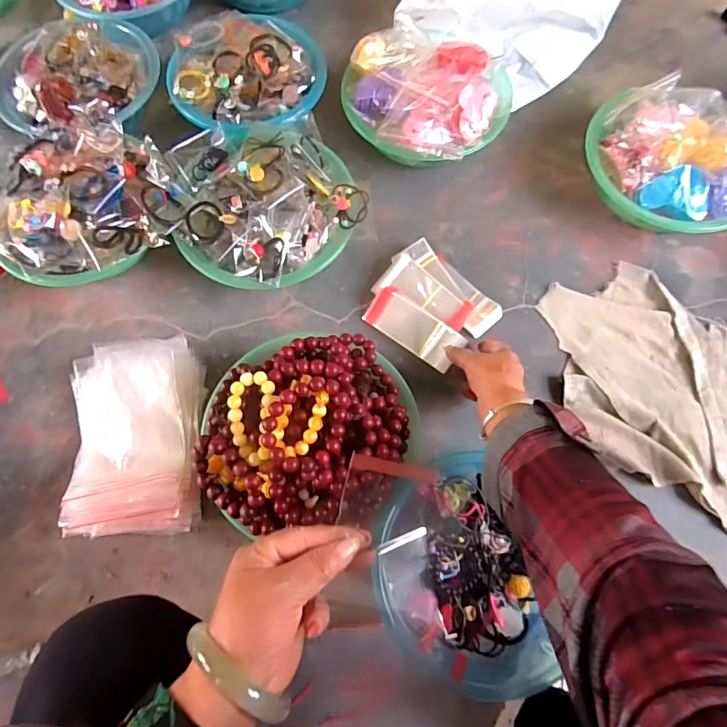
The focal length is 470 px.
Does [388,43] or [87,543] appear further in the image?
[388,43]

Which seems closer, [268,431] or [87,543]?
[268,431]

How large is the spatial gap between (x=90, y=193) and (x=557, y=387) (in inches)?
25.19

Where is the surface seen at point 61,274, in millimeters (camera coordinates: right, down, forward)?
(-384, -113, 577)

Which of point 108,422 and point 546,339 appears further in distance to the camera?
point 546,339

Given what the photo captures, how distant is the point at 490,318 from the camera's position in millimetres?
630

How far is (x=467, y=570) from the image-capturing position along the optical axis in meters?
0.509

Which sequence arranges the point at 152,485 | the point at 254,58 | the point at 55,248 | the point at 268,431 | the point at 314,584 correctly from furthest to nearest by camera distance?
the point at 254,58 → the point at 55,248 → the point at 152,485 → the point at 268,431 → the point at 314,584

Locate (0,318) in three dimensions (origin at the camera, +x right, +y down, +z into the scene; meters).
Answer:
(-0.492, -0.061, 0.613)

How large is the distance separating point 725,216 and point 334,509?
2.036 ft

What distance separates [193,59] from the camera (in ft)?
2.197

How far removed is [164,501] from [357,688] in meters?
0.418

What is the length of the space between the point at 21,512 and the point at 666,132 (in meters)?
0.946

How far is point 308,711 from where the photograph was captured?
2.179 feet

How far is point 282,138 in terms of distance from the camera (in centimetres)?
59.7

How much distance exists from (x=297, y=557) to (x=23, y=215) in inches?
21.05

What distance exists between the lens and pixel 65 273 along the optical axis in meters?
0.581

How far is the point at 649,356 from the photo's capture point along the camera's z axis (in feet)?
2.102

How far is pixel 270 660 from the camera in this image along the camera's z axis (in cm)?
27.5

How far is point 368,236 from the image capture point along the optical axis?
0.673 meters

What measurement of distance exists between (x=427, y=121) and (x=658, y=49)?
508mm

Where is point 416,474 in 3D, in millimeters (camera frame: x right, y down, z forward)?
(35, 75, 323)

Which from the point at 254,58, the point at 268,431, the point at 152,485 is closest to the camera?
the point at 268,431
